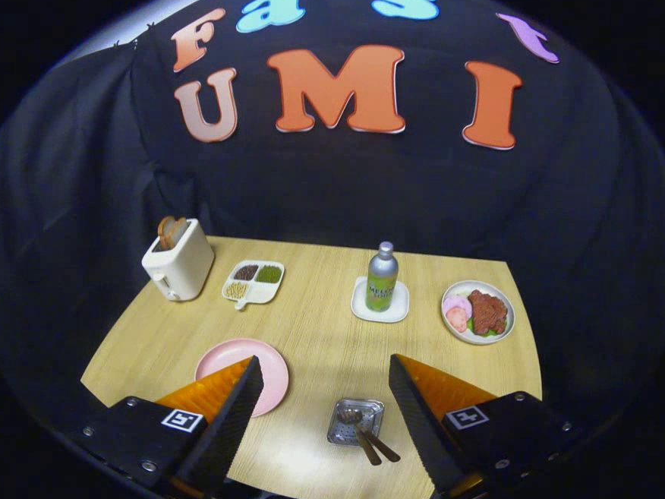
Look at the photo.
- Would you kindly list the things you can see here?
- I can see a toaster with bread, a divided dish, a bottle on a white dish, a plate of food, a pink plate, a metallic tray with utensils, a wooden table, colourful letters on a dark cloth, and gripper fingers.
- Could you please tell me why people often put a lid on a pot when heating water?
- A lid keeps the heat in, so the water boils sooner.
- Between the surface at 355,283 and the pink plate located at 272,378, which is further from where the shot was taken?
- the surface at 355,283
- Need to know the nearer one: the surface at 338,408 or the cream toaster located at 178,260.
- the surface at 338,408
- Measured from the camera, is the white divided dish located at 253,282 farther than the wooden table located at 319,334?
- yep
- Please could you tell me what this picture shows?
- It shows a robot gripper's view of a wooden table set with food-related items in front of a dark cloth with colourful letters.
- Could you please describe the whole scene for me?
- A light wooden table holds a toaster with bread, a divided dish, a bottle on a white dish, a plate of food, a pink plate and a small metallic tray with utensils. Behind it hangs a dark cloth decorated with large colourful letters. Two gripper fingers with orange and black parts reach in from the bottom of the view.
- Find the distance between the green bottle located at 382,279 and the camera.
- about 47 centimeters
